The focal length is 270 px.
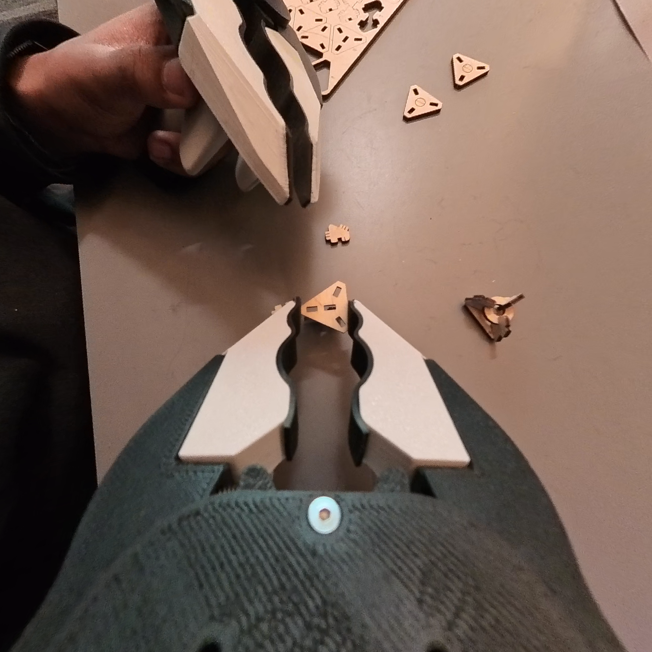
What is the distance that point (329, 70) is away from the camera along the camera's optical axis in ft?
0.704

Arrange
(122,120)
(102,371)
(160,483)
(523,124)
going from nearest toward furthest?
(160,483), (122,120), (102,371), (523,124)

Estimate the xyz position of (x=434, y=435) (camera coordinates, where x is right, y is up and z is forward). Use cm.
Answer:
(2.7, -2.7, 6.8)

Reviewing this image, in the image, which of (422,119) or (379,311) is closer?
(379,311)

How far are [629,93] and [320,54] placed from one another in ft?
0.767

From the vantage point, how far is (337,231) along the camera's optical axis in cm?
18.9

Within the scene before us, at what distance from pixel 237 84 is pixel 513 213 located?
0.610ft

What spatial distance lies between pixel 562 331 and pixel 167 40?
0.277m

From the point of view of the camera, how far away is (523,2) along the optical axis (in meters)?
0.222

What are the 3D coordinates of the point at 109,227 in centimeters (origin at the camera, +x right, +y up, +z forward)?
(-15.9, 7.3, 20.0)

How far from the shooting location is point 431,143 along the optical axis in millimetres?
203

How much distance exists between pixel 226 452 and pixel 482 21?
0.350 metres

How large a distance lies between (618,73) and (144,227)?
0.372m

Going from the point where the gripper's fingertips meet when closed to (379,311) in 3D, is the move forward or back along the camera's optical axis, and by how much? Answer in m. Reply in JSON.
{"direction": "forward", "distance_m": 0.028}

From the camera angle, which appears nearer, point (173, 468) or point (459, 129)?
point (173, 468)

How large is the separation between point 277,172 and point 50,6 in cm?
215.5

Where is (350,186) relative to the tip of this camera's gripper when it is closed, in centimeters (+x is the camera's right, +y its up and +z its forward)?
(1.8, 8.7, 4.6)

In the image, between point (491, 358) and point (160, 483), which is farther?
point (491, 358)

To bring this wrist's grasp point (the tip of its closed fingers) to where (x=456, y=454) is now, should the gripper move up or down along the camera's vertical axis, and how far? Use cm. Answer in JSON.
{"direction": "down", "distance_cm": 4.5}

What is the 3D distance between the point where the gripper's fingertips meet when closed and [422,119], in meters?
0.169

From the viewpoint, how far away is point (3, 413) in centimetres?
14.9

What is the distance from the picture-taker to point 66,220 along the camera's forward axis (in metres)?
0.218

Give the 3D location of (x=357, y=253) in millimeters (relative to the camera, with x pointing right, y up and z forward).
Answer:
(22, 50, 189)

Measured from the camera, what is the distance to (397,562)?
0.044 metres

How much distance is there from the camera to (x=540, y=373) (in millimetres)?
169

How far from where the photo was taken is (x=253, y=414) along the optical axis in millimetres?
73

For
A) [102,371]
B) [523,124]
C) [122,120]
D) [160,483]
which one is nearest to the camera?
[160,483]
